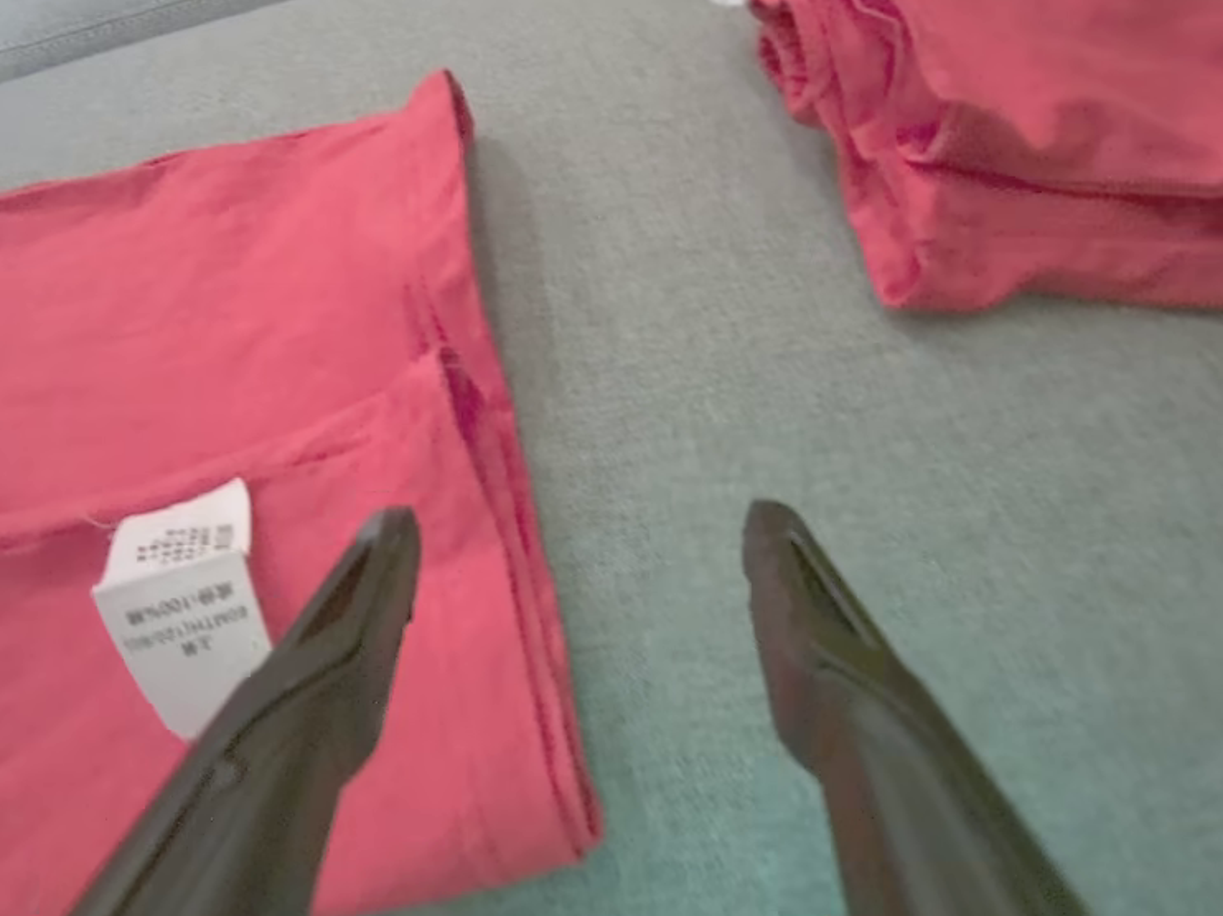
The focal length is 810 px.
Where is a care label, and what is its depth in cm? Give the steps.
Pixel: (182, 612)
Endpoints: (128, 666), (264, 625)
Size in pixels = sqrt((264 - 128)^2 + (666 - 625)^2) = 142 px
Real size ≈ 2.5 cm
Distance from the camera = focal length * real size / size in pixels = 810 * 2.5 / 142 = 14.3 cm
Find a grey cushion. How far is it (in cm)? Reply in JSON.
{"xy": [1222, 542], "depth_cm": 15.0}
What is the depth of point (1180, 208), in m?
0.17
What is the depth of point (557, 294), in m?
0.20
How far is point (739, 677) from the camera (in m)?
0.15
